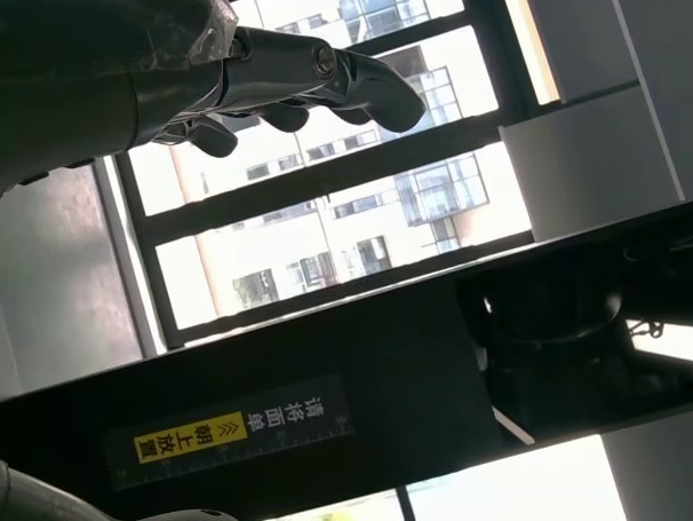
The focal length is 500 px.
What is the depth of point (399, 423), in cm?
33.9
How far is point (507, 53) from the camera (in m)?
1.76
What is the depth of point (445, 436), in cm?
33.4
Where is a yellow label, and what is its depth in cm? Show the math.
Pixel: (220, 429)
Edge pixels: (136, 451), (243, 424)
Size in pixels = sqrt((243 - 136)^2 + (451 - 424)^2) = 110 px
Real size: about 8.2 cm
Distance = focal length * real size / size in pixels = 500 * 8.2 / 110 = 37.3 cm
